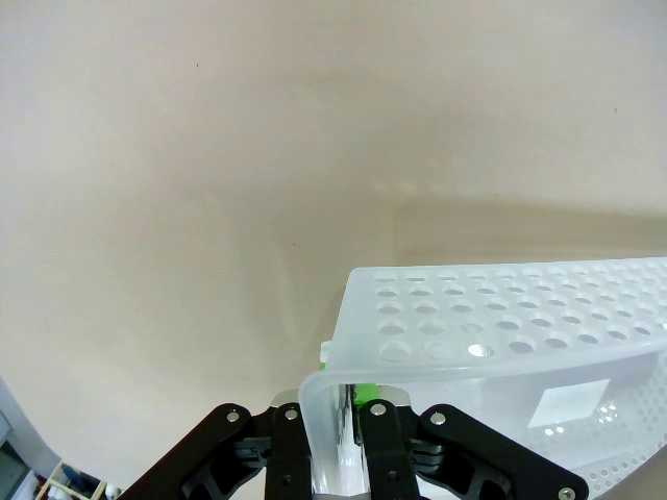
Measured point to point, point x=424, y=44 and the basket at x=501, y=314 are 10.2 centimetres apart.
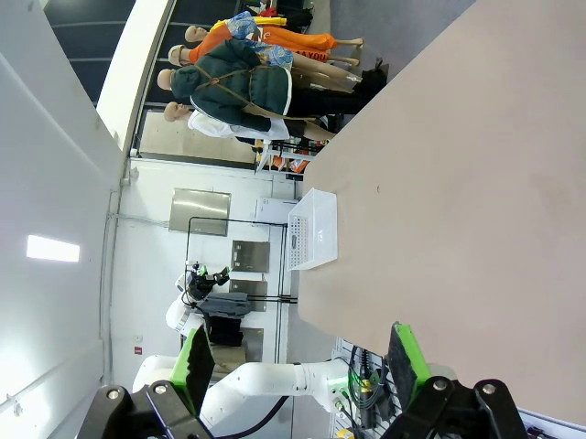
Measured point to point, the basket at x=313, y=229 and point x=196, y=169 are 350.8 centimetres apart.
